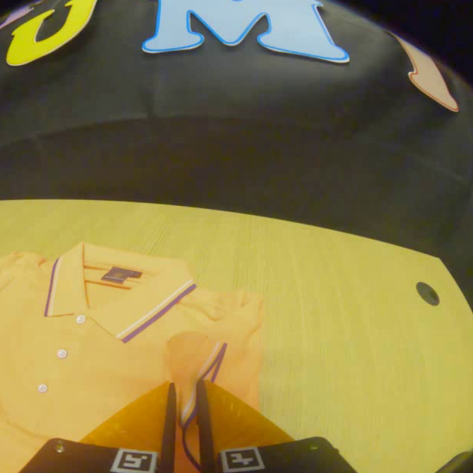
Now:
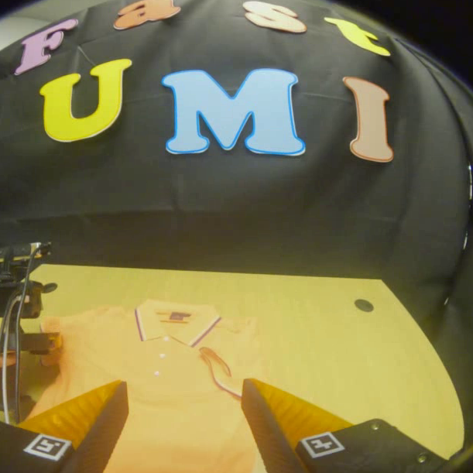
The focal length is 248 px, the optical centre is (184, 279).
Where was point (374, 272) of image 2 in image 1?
[433, 247]
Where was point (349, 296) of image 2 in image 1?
[408, 274]
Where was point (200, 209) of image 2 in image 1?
[188, 116]
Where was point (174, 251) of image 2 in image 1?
[148, 179]
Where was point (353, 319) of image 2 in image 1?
[414, 314]
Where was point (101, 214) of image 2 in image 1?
[56, 133]
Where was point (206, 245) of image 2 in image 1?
[195, 170]
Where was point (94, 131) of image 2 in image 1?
[54, 47]
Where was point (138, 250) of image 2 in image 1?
[99, 178]
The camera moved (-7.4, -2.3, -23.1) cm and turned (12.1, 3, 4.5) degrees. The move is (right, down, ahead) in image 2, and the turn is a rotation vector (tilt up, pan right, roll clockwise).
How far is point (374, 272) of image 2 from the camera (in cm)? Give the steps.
Match in image 1: (433, 247)
Lens distortion: too large to triangulate
Depth by eye ~ 58.3 cm
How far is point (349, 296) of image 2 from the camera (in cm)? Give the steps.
Match in image 1: (408, 274)
Lens distortion: too large to triangulate
Depth by eye ~ 52.3 cm
